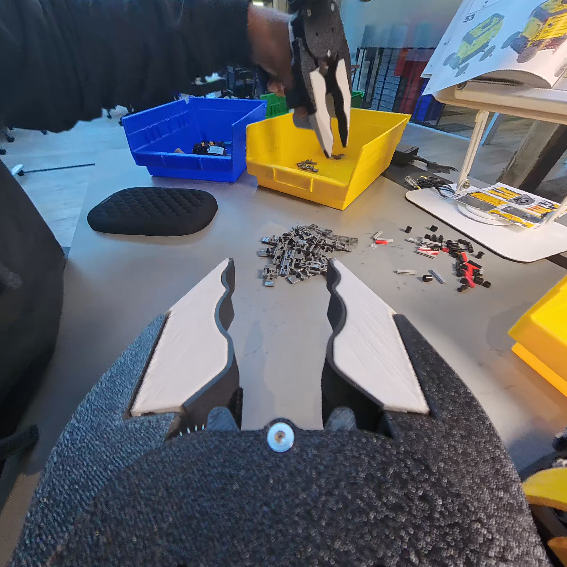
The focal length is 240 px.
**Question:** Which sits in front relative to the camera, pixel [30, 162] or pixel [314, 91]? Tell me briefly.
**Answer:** Between pixel [30, 162] and pixel [314, 91], the one that comes first in depth is pixel [314, 91].

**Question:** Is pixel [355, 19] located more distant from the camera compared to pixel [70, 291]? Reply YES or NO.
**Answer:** YES

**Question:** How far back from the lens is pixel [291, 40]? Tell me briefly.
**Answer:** Seen from the camera, pixel [291, 40] lies at a depth of 0.271 m.

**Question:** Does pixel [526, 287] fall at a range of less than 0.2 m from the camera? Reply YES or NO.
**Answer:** NO

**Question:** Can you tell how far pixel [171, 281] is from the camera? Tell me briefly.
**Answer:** Pixel [171, 281] has a depth from the camera of 0.280 m.

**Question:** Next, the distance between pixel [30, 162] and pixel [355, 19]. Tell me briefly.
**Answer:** Measured point to point, pixel [30, 162] and pixel [355, 19] are 5.583 m apart.

